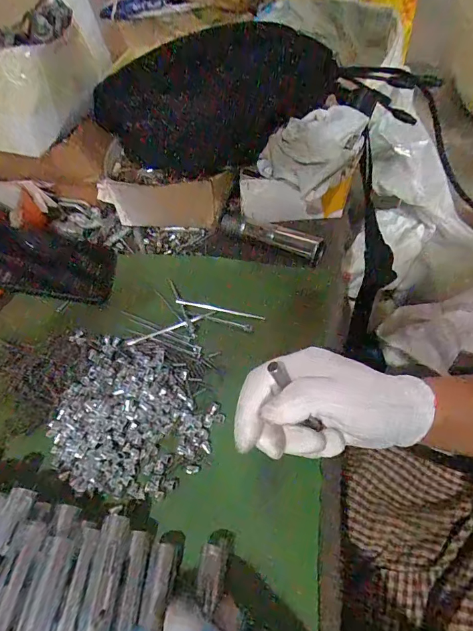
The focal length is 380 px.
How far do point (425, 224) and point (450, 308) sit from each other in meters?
0.185

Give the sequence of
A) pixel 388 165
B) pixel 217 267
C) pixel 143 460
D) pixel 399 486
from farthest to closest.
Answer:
pixel 388 165, pixel 217 267, pixel 399 486, pixel 143 460

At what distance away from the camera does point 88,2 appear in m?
1.239

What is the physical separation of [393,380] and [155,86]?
1.176 feet

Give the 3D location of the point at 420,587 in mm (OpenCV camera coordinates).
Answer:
(169, 250, 352)

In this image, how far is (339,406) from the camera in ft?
0.763

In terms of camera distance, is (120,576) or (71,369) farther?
(71,369)

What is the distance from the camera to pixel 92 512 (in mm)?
281

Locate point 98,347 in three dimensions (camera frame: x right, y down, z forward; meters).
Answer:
(-0.132, 0.030, 0.367)

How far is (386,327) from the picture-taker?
51.6 centimetres

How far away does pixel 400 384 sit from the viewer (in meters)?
0.265

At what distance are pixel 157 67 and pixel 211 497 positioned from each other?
0.389 meters

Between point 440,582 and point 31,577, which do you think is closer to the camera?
point 31,577

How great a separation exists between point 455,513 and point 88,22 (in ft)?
5.414

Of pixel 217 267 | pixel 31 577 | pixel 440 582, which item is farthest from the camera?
pixel 217 267

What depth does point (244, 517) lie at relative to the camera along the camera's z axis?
0.271 metres

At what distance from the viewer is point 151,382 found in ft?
1.108

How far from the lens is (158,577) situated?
0.805 feet

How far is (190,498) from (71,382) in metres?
0.150

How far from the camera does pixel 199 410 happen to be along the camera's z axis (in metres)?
0.321

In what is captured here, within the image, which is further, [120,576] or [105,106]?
[105,106]

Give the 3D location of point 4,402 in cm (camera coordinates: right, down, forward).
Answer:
(-20.7, 7.8, 34.2)

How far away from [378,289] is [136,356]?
0.446 m
